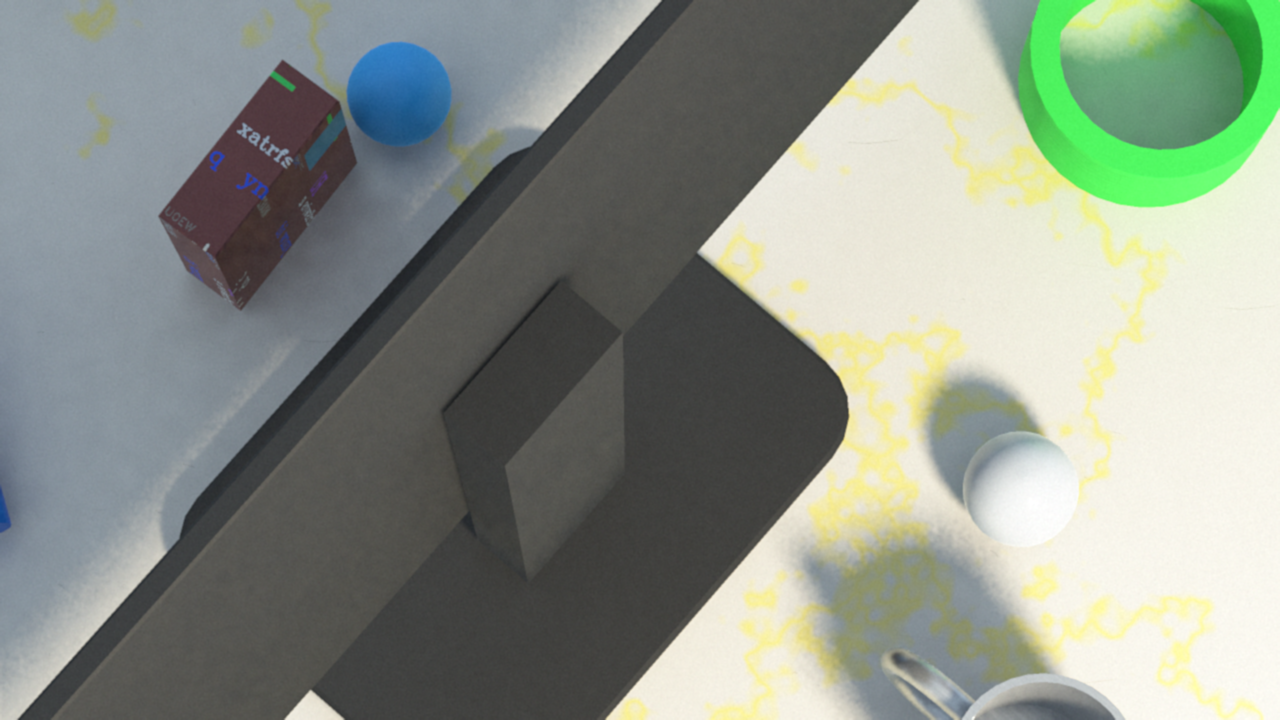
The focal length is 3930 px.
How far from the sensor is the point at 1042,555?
1479 mm

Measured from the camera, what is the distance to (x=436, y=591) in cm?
146.6

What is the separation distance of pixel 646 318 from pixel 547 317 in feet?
0.910

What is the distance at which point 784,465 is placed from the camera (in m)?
1.476

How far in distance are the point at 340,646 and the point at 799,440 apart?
0.204m

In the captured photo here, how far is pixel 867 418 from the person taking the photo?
58.63 inches

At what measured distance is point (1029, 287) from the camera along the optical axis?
1.499 metres

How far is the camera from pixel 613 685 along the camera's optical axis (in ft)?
4.790

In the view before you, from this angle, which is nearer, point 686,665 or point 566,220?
point 566,220

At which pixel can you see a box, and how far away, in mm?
(260,185), 1409 mm

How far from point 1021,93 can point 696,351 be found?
16.0 cm

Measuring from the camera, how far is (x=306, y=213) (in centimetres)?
148.6

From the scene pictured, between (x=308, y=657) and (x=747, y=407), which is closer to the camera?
(x=308, y=657)

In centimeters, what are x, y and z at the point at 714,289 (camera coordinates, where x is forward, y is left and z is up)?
(148.8, -2.8, 2.7)

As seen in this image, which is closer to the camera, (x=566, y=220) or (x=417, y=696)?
(x=566, y=220)

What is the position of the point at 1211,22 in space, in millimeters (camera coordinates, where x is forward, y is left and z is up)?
(1519, -221, 130)

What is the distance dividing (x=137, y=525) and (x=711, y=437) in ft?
0.717

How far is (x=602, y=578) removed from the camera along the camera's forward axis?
1467 millimetres
